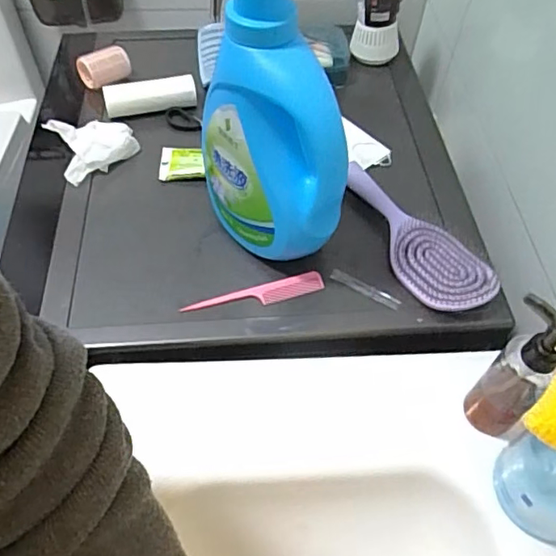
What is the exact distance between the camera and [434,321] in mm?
572

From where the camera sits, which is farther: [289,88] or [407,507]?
[407,507]

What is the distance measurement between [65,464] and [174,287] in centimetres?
32.7

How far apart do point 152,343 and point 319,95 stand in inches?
11.14

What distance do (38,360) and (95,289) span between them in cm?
33.8

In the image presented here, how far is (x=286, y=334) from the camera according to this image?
55.9 cm

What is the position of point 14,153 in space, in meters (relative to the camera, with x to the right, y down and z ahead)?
(-0.695, -0.327, 1.439)

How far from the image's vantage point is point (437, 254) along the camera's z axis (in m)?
0.604

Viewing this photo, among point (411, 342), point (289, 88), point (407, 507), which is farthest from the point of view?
point (411, 342)

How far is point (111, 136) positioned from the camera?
689mm

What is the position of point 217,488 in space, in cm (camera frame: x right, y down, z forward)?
(-5.2, 18.1, 47.6)

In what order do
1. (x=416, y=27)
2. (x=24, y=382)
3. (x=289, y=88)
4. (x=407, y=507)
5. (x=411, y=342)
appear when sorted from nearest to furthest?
(x=24, y=382) → (x=289, y=88) → (x=407, y=507) → (x=411, y=342) → (x=416, y=27)

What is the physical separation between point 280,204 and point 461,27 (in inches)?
20.00

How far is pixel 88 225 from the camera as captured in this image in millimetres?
646

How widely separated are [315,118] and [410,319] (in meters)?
0.234

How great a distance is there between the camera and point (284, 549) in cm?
51.0

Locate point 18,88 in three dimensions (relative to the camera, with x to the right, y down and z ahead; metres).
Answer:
(-0.649, -0.475, 1.369)

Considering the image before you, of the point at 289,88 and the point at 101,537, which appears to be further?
the point at 289,88

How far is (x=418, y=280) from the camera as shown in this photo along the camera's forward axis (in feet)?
1.942

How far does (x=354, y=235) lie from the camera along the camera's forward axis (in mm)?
630

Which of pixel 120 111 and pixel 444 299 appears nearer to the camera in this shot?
pixel 444 299

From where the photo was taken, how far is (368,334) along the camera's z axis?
566mm

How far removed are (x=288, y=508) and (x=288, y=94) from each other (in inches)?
14.30
